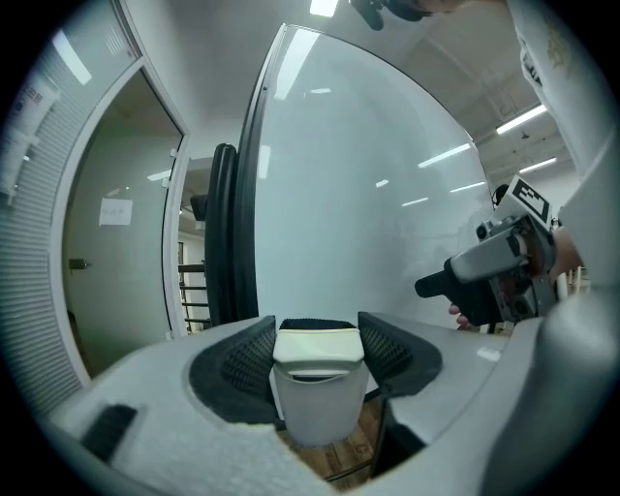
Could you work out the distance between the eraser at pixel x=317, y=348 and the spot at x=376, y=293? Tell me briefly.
Looks like 0.113 m.

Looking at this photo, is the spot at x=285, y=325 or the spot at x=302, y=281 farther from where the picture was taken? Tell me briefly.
Looks like the spot at x=302, y=281.

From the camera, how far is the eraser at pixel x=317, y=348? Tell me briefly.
Looks like 0.069 m.

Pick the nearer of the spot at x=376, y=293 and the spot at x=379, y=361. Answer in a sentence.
The spot at x=379, y=361 is closer to the camera.

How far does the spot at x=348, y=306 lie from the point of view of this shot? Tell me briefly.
Approximately 0.144 m.

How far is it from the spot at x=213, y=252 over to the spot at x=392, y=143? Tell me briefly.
Around 0.279 m.

